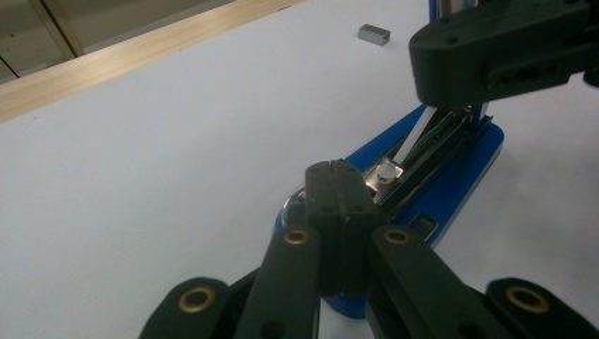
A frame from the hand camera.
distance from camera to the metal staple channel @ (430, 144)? 13.4 centimeters.
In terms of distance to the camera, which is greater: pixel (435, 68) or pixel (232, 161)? Pixel (232, 161).
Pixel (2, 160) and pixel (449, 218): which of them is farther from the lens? Pixel (2, 160).
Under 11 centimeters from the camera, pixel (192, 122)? Nope.
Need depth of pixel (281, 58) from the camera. 23.9 centimeters.
